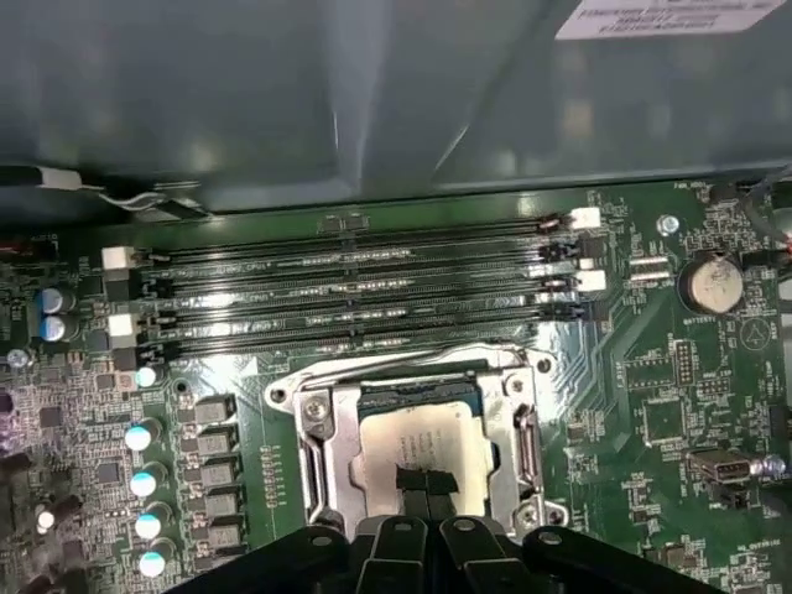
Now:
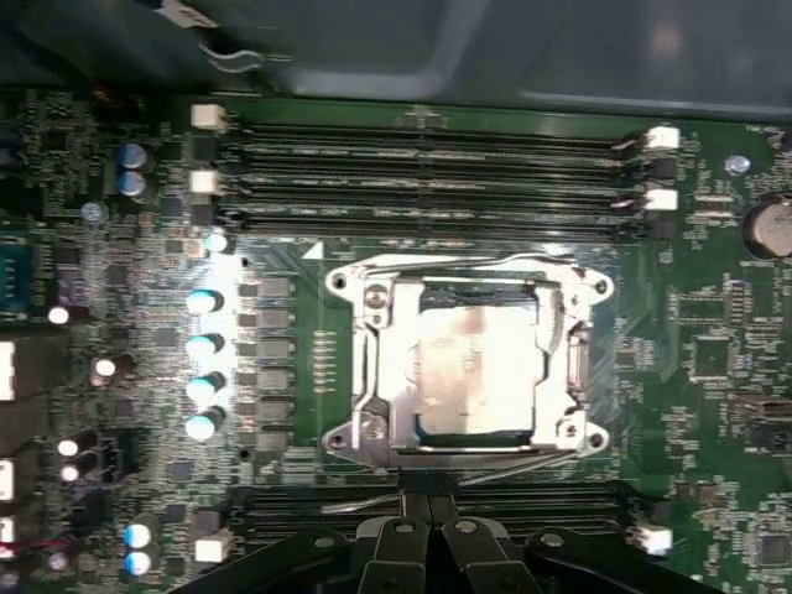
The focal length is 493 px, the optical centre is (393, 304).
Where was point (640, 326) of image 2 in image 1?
[588, 398]
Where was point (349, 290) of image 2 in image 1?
[289, 403]
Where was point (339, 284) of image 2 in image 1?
[278, 397]
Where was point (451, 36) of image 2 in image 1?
[346, 163]
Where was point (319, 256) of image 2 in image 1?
[255, 372]
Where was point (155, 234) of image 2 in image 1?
[86, 371]
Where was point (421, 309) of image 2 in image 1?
[362, 414]
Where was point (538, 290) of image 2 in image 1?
[480, 379]
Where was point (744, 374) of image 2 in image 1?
[699, 431]
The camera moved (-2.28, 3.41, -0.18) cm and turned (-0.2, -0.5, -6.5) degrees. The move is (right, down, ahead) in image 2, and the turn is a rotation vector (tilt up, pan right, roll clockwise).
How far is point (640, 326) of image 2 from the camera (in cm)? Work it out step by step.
Match in image 1: (588, 398)
Lens distortion: small
Corrected for the turn = (588, 398) rotated by (0.2, 0.5, 6.5) degrees = (581, 418)
Shift in y = 418 - 326 = 92 px
Pixels from centre = 418 - 304 = 114 px
Depth = (focal length · move down - pixels from centre · move ahead) / shift = (493 · 3.41 - 114 · (-0.18)) / 92 = (1681.13 - (-20.52)) / 92 = 1701.65 / 92 = 18.5 cm
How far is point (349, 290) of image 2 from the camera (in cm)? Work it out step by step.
Match in image 1: (289, 403)
Lens distortion: small
Corrected for the turn = (289, 403) rotated by (0.2, 0.5, 6.5) degrees = (283, 389)
Shift in y = 389 - 290 = 99 px
Pixels from centre = 389 - 304 = 85 px
Depth = (focal length · move down - pixels from centre · move ahead) / shift = (493 · 3.41 - 85 · (-0.18)) / 99 = (1681.13 - (-15.3)) / 99 = 1696.43 / 99 = 17.1 cm
